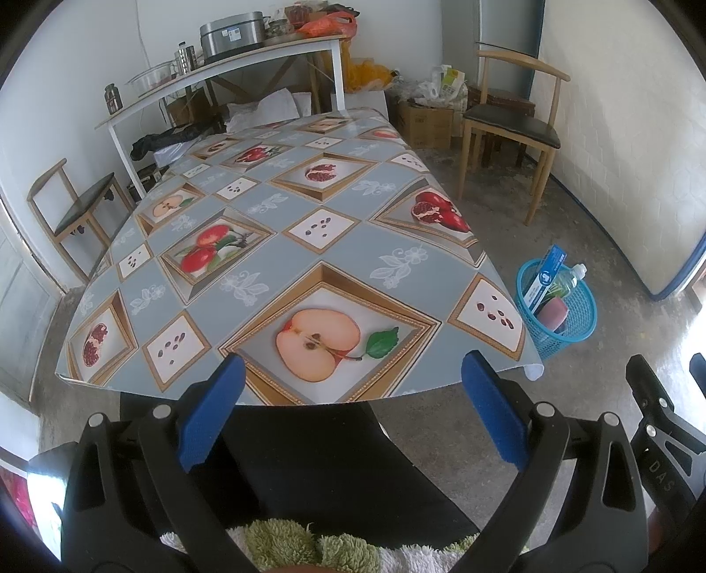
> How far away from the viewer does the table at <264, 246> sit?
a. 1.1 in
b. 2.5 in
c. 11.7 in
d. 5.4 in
c
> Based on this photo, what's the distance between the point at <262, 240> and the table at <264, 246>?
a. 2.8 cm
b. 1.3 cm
b
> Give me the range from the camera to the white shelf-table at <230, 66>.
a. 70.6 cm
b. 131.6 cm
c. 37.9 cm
a
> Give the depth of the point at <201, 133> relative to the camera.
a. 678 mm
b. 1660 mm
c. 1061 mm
c
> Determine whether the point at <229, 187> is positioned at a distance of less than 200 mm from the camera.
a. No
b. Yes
a
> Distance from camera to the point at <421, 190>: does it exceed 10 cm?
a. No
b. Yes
b
